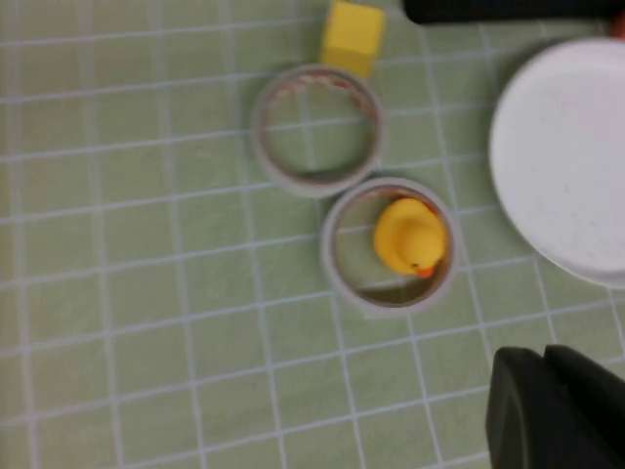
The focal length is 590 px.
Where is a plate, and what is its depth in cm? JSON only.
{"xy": [566, 166], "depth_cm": 43.5}
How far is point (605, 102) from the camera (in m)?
0.451
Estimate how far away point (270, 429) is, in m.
0.373
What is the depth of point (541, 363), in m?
0.102
